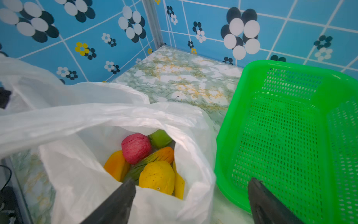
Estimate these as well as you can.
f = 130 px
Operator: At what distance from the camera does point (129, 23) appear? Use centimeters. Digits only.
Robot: 63.9
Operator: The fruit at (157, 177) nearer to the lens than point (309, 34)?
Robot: yes
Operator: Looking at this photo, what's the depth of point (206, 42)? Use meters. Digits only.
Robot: 0.590
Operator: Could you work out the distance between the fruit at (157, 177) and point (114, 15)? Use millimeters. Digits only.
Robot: 648
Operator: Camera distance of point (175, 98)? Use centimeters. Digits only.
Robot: 47.7
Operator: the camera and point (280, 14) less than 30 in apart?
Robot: yes
